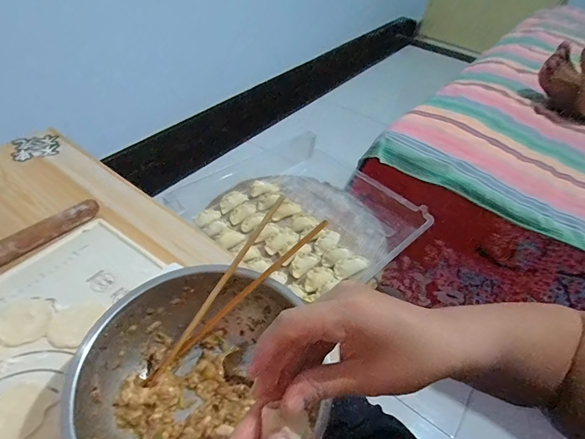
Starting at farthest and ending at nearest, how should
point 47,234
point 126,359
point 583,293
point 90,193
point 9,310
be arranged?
point 583,293
point 90,193
point 47,234
point 9,310
point 126,359

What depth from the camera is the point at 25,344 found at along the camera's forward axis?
1.346ft

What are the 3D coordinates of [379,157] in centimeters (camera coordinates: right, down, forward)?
(20.5, -14.7, 86.5)

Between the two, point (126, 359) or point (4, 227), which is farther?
point (4, 227)

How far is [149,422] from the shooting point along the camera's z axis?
0.365 metres

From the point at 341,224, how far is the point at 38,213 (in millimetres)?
518

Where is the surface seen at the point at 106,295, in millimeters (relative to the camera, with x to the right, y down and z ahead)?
(-236, 96, 467)

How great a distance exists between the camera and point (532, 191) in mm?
769

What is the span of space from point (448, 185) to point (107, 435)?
2.432 feet

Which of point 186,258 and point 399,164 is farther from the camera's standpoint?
point 399,164

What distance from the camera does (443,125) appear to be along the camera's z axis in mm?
899

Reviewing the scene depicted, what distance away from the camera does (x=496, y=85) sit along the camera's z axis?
1.075 metres

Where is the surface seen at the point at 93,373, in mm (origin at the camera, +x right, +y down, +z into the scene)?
(-190, 147, 351)

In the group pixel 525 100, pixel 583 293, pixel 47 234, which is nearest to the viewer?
pixel 47 234

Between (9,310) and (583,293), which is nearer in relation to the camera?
(9,310)

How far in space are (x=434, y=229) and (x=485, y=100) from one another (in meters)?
0.419

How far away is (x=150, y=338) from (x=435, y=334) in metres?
0.312

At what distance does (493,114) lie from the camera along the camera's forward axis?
957 millimetres

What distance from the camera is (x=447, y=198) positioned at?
0.811 metres

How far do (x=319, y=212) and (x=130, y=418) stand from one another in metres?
0.498

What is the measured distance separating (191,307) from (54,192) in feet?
1.151

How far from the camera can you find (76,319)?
0.436 m

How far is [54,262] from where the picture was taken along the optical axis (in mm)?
495
